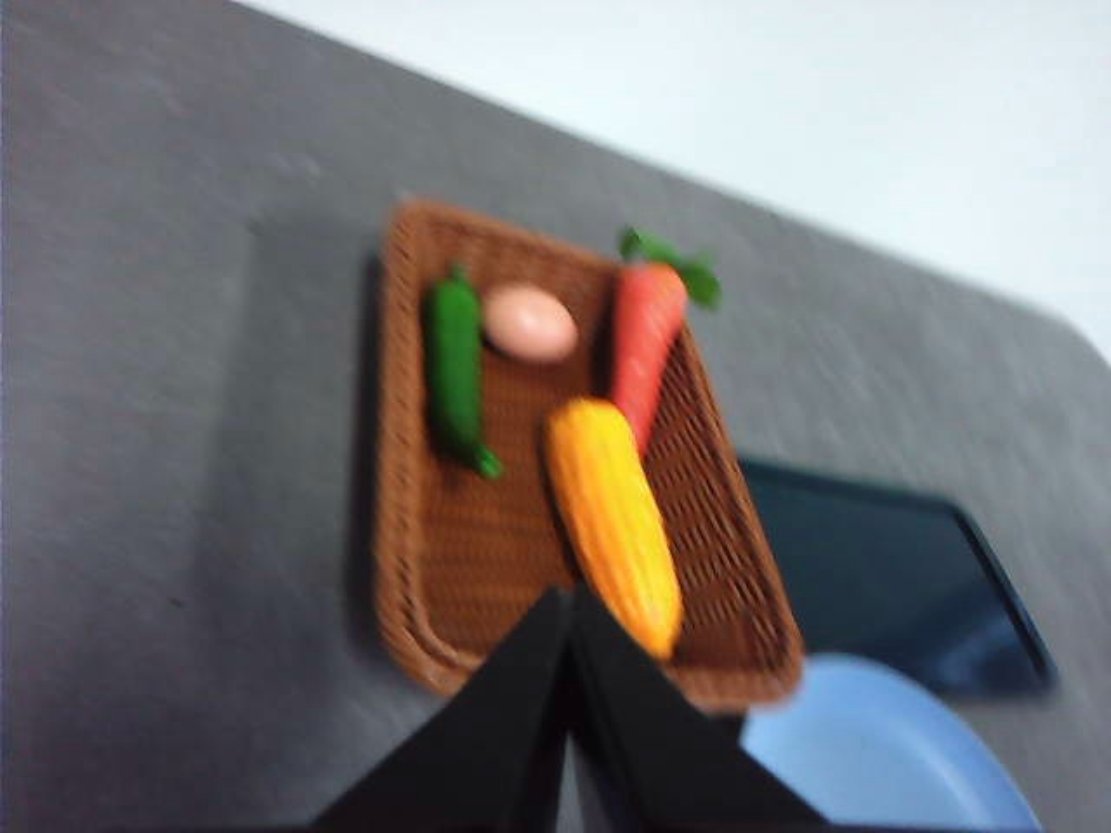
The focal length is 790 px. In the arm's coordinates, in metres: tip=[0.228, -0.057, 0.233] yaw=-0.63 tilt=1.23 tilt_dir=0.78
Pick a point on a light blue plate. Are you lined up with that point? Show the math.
Light blue plate: pixel (865, 745)
Going straight down, the gripper lands: below the image
Error right in the image ~ 0.272 m
Error up in the image ~ 0.126 m
Image right, in the arm's axes = (cos(yaw), sin(yaw)) = (cos(-0.63), sin(-0.63)) = (0.808, -0.589)
Image up, in the arm's axes = (-sin(yaw), cos(yaw)) = (0.589, 0.808)
Move = error right * image right + error up * image up = 0.272 * (0.808, -0.589) + 0.126 * (0.589, 0.808) = (0.294, -0.058) m
New position = tip + move = (0.228, -0.057) + (0.294, -0.058) = (0.522, -0.115) m
Length of the move = sqrt(0.294**2 + (-0.058)**2) = 0.300 m
Lined up (within 0.02 m)? 0.300 >= 0.02, so no
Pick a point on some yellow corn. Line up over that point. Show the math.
Yellow corn: pixel (603, 493)
Going straight down, the gripper lands: below the image
Error right in the image ~ 0.091 m
Error up in the image ~ 0.191 m
Image right, in the arm's axes = (cos(yaw), sin(yaw)) = (cos(-0.63), sin(-0.63)) = (0.808, -0.589)
Image up, in the arm's axes = (-sin(yaw), cos(yaw)) = (0.589, 0.808)
Move = error right * image right + error up * image up = 0.091 * (0.808, -0.589) + 0.191 * (0.589, 0.808) = (0.186, 0.101) m
New position = tip + move = (0.228, -0.057) + (0.186, 0.101) = (0.414, 0.044) m
Length of the move = sqrt(0.186**2 + 0.101**2) = 0.212 m
Lined up before moving (within 0.02 m)? 0.212 >= 0.02, so no
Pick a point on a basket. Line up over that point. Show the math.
Basket: pixel (469, 547)
Going straight down, the gripper lands: below the image
Error right in the image ~ 0.039 m
Error up in the image ~ 0.173 m
Image right, in the arm's axes = (cos(yaw), sin(yaw)) = (cos(-0.63), sin(-0.63)) = (0.808, -0.589)
Image up, in the arm's axes = (-sin(yaw), cos(yaw)) = (0.589, 0.808)
Move = error right * image right + error up * image up = 0.039 * (0.808, -0.589) + 0.173 * (0.589, 0.808) = (0.133, 0.117) m
New position = tip + move = (0.228, -0.057) + (0.133, 0.117) = (0.361, 0.060) m
Length of the move = sqrt(0.133**2 + 0.117**2) = 0.177 m
Lined up before moving (within 0.02 m)? 0.177 >= 0.02, so no
